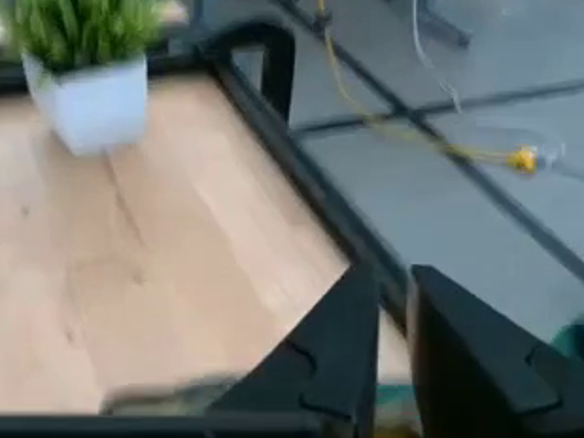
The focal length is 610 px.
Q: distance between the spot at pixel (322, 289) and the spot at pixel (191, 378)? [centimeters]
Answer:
9.5 cm
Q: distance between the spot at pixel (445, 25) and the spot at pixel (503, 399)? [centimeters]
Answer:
310.1 cm
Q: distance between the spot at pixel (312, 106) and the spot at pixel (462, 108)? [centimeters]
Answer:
60.5 cm
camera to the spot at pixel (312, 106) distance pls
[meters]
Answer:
2.285 m
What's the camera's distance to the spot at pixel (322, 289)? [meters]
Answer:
0.371 m
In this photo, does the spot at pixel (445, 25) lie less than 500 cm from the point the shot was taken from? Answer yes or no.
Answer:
yes
